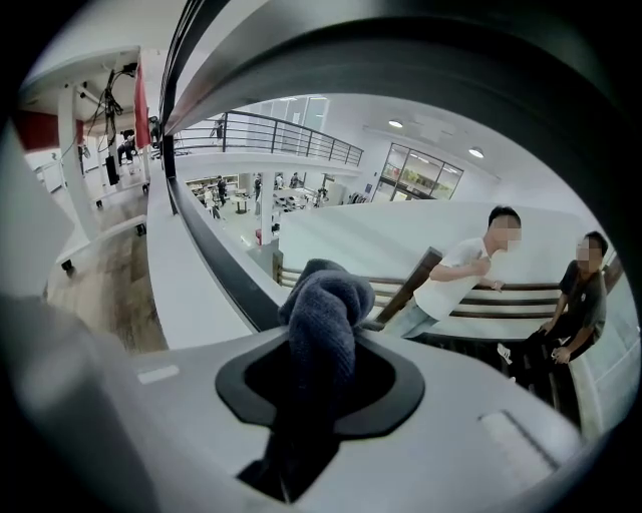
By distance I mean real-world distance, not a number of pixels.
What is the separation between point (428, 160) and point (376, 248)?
6.78 metres

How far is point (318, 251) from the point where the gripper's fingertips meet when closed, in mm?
2101

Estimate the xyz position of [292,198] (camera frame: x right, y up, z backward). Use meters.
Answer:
(-1.152, 1.923, -5.074)

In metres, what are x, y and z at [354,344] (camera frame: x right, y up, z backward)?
(0.018, -0.055, -0.083)

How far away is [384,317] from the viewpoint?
1.75m

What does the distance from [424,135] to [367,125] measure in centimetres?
311.4

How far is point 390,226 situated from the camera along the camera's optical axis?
58.04 inches

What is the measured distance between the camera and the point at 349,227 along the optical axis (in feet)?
5.82

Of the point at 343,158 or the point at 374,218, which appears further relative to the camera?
the point at 343,158

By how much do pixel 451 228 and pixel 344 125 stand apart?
6.12m

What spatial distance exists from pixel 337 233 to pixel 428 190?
6566 millimetres

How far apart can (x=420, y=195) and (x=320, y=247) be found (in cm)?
657.6

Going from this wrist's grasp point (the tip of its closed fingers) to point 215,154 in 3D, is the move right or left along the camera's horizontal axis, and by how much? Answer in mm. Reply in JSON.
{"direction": "left", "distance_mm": 2068}

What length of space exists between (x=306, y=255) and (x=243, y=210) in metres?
6.32

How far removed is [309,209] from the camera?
2054 mm

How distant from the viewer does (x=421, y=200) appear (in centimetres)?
121.5

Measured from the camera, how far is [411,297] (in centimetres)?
144.4

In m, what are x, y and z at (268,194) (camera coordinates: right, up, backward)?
(-1.600, 1.658, -3.964)

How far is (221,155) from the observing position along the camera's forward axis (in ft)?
7.54

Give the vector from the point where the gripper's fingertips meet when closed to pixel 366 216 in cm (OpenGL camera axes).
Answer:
(45.4, 45.6, -149.3)

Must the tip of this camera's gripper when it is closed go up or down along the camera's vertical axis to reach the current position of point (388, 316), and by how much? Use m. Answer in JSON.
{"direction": "down", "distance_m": 0.709}

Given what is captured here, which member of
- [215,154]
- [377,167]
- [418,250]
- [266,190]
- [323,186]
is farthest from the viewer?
[323,186]

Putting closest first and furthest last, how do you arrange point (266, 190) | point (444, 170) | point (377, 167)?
point (266, 190)
point (444, 170)
point (377, 167)

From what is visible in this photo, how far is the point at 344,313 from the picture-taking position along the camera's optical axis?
83 mm

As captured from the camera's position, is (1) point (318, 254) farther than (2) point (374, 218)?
Yes

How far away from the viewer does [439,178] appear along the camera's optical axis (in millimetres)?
5375
